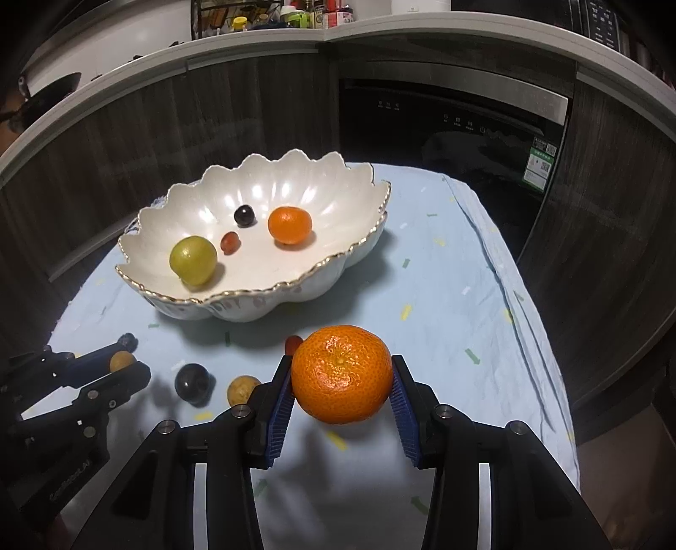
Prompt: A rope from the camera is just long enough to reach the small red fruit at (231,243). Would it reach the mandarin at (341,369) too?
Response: yes

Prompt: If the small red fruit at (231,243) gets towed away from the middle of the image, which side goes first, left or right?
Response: left

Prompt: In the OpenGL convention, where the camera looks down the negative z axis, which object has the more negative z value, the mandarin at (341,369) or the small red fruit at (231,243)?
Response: the small red fruit

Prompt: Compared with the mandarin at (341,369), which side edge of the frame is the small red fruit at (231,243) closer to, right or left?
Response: left

